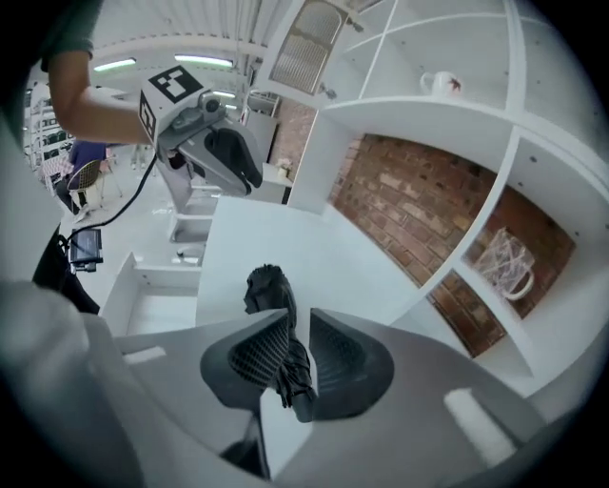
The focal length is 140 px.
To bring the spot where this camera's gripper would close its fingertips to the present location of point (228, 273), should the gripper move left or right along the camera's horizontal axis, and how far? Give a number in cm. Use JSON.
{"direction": "left", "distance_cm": 17.5}

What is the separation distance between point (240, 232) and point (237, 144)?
34.8cm

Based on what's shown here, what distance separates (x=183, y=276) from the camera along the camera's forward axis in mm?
342

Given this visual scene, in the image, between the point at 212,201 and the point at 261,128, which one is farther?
the point at 261,128

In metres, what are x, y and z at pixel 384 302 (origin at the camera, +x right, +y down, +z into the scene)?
(0.264, 0.197, 0.401)

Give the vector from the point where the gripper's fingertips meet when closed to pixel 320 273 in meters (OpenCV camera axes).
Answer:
(0.068, 0.052, 0.350)

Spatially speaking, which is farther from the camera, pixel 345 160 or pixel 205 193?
pixel 205 193

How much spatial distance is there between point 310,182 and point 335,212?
0.21 metres

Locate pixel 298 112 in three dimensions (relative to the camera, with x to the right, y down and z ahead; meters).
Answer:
(-0.037, -1.598, 1.470)

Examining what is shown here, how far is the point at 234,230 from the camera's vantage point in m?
0.48

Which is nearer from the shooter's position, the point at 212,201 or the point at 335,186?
the point at 335,186

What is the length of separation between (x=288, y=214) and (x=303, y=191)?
16.6 centimetres

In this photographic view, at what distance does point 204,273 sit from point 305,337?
0.911ft

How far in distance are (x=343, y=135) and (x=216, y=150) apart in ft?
2.35

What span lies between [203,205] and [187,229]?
1.064 feet

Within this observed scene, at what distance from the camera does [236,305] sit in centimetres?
28.0

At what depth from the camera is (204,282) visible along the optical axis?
11.35 inches

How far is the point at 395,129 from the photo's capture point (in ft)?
1.27

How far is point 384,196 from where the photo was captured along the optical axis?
0.59 meters

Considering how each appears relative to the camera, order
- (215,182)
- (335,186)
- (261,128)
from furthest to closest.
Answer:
(261,128)
(335,186)
(215,182)

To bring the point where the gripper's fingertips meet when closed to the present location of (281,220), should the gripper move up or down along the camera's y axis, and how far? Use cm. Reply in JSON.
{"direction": "up", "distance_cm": 14.3}

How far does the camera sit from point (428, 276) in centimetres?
42.2

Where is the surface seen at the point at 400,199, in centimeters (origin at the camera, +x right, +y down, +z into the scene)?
(41.7, -17.2, 53.0)

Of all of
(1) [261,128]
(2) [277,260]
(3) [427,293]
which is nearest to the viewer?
(3) [427,293]

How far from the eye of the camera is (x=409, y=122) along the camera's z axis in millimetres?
295

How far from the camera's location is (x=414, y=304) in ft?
0.74

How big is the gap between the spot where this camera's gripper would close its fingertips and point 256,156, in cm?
19.9
